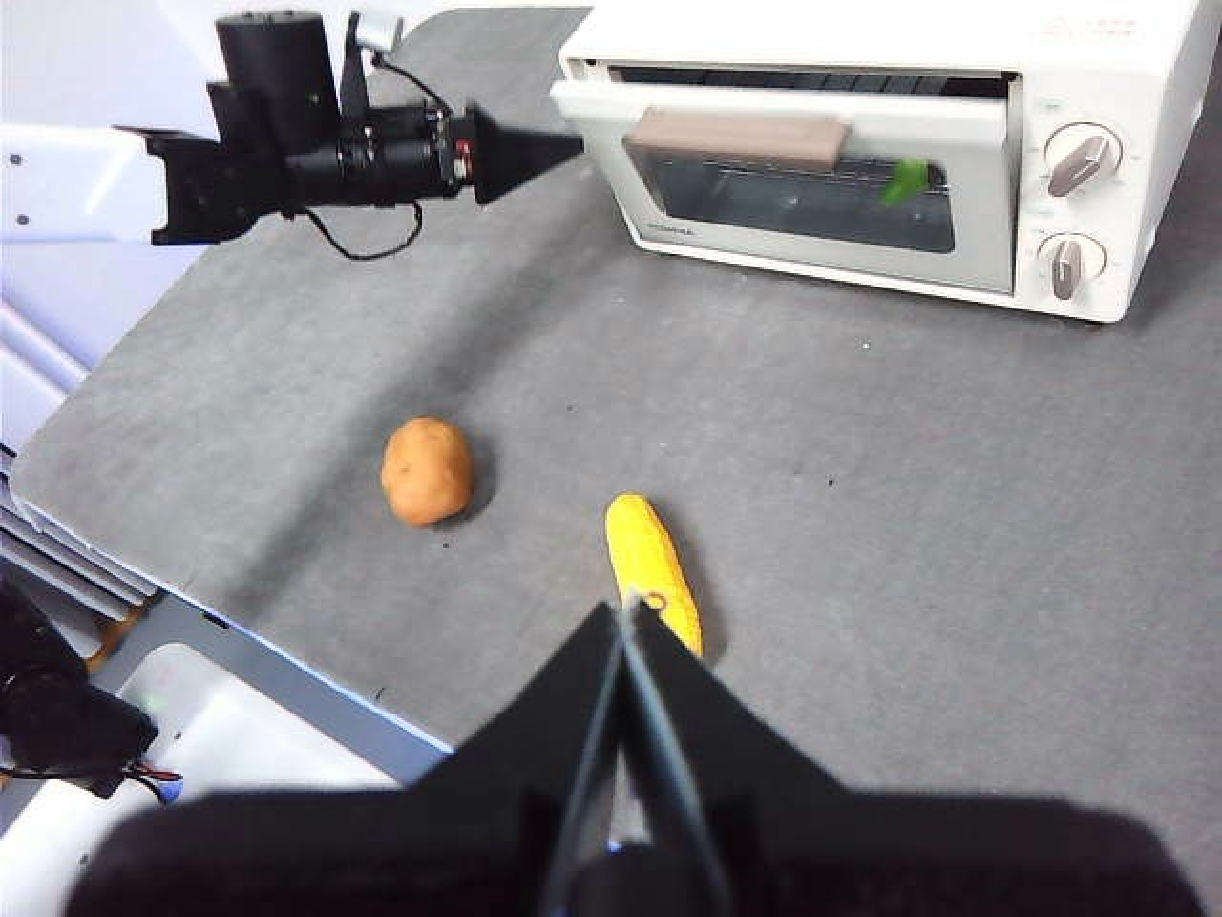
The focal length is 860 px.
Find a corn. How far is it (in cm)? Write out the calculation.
Position in the image: (646, 568)
Opposite edges: (619, 589), (678, 568)
Apparent size = sqrt((678 - 619)^2 + (589 - 568)^2) = 63 px
Real size: about 3.8 cm
Distance from the camera = focal length * real size / apparent size = 860 * 3.8 / 63 = 51.9 cm
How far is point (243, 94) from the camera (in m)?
0.492
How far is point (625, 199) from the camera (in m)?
0.676
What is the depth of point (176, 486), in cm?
75.7
